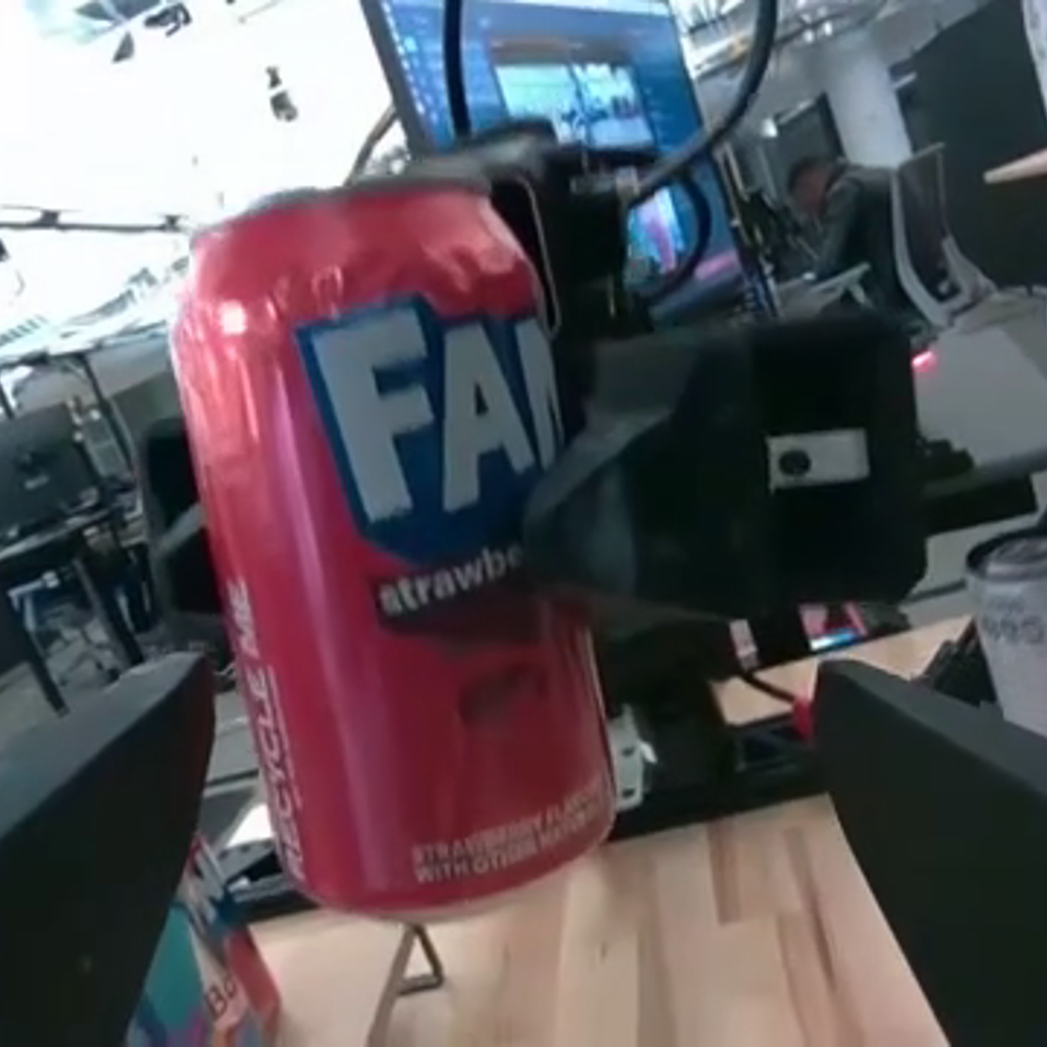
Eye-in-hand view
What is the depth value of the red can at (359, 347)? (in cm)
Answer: 14.0 centimetres.
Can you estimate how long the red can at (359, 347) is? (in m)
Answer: 0.115 metres.
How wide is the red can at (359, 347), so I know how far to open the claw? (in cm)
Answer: 5.0 centimetres.
